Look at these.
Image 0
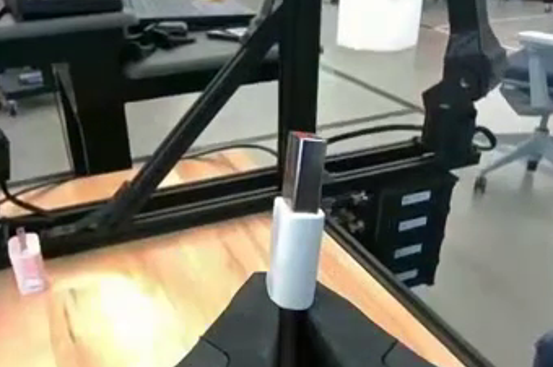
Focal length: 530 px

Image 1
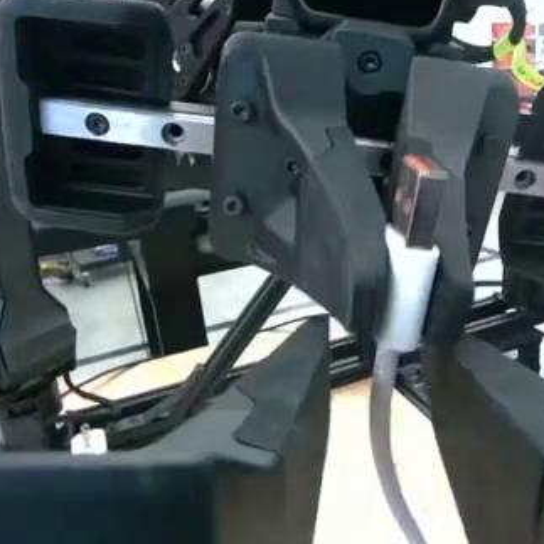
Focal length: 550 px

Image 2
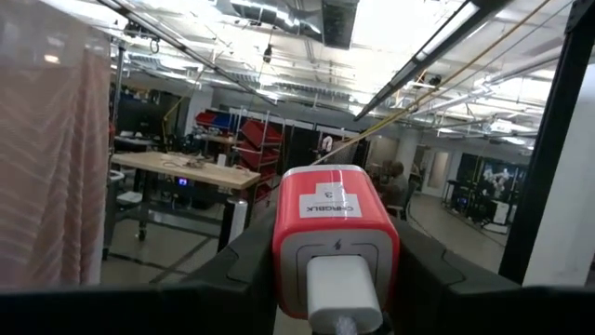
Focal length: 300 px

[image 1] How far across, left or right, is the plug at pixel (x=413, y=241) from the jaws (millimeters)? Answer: Right: 5 millimetres
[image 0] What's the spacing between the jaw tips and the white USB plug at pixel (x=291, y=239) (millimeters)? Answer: 22 millimetres
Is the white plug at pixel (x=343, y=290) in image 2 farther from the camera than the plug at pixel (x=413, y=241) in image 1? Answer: Nope
